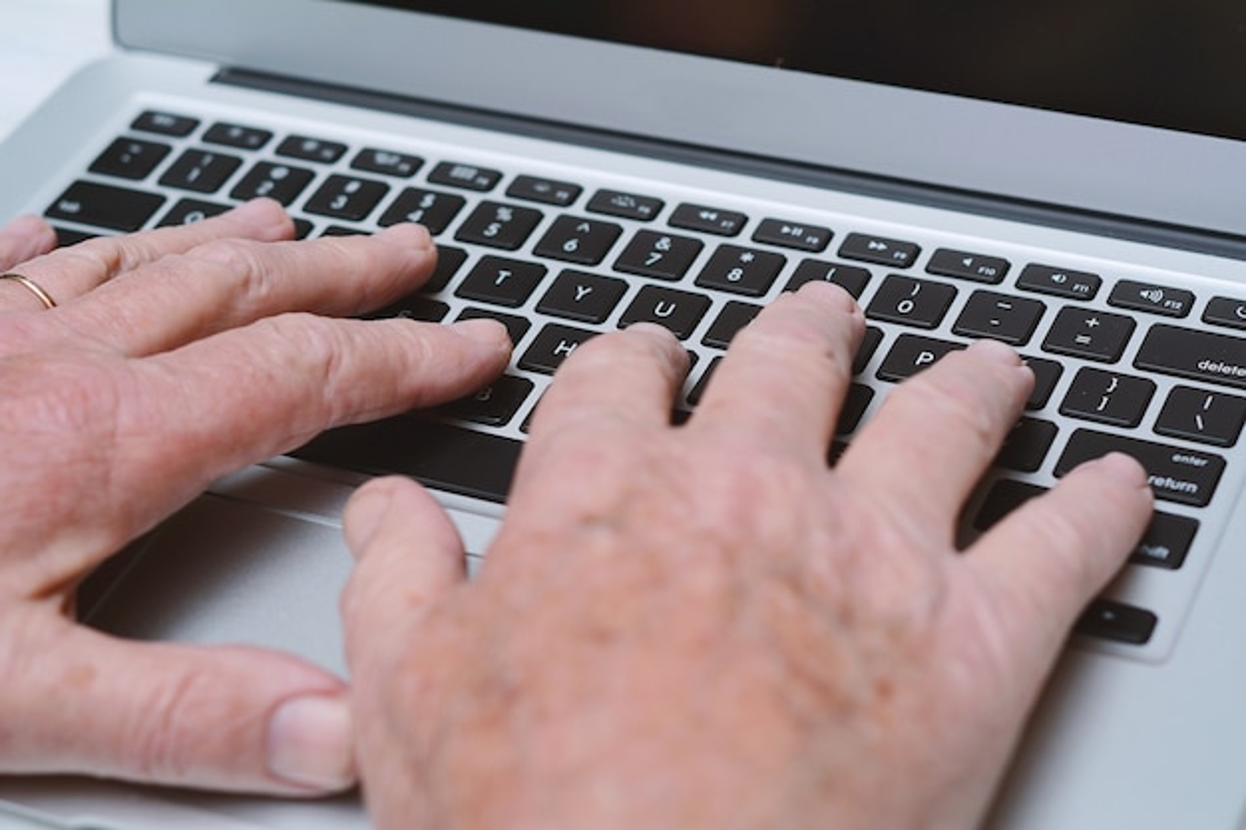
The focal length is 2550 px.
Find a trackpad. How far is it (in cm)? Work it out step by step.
Position in the image: (231, 582)
Edge pixels: (96, 586), (345, 582)
Apparent span = √((345 - 96)² + (586 - 582)²) = 249 px
True span ≈ 5.1 cm
Depth = focal length · true span / apparent span = 2550 · 5.1 / 249 = 52.2 cm
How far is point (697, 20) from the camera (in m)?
0.62
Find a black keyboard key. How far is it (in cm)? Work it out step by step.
Position in the image: (422, 454)
Edge pixels: (295, 450), (514, 466)
Apparent span = √((514 - 295)² + (466 - 450)²) = 220 px
True span ≈ 4.7 cm
Depth = focal length · true span / apparent span = 2550 · 4.7 / 220 = 54.5 cm
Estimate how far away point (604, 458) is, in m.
0.48
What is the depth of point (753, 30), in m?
0.61
